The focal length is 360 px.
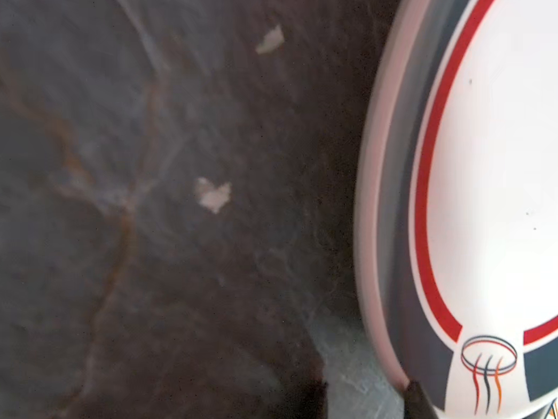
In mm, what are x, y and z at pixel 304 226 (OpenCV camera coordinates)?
(6, 4, 84)

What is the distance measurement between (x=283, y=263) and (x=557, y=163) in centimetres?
9.6

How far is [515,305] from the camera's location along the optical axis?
0.114 m

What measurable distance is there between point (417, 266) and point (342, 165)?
3.2cm

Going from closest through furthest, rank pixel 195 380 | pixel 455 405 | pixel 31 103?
pixel 31 103 → pixel 195 380 → pixel 455 405

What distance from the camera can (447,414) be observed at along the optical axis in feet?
0.347

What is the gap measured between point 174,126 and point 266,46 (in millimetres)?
22

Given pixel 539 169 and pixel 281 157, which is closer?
pixel 281 157

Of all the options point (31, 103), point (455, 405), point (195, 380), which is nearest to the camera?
point (31, 103)

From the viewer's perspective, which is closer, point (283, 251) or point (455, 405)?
point (283, 251)

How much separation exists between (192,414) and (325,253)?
42mm

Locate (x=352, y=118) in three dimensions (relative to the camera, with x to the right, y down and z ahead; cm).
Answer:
(1.7, -2.0, 8.1)

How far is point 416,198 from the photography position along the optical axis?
82 mm

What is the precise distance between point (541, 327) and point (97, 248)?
0.144 metres

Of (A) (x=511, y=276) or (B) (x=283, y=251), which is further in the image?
(A) (x=511, y=276)

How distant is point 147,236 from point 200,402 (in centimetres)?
3.7

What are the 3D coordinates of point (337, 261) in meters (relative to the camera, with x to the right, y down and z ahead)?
(0.015, 0.012, 0.090)

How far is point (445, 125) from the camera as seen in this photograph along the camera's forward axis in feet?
0.266

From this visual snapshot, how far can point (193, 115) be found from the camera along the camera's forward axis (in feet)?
0.225

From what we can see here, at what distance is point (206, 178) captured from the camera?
7.2 centimetres

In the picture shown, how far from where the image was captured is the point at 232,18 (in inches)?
2.62

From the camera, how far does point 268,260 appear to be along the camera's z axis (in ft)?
0.269

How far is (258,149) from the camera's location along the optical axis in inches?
2.94
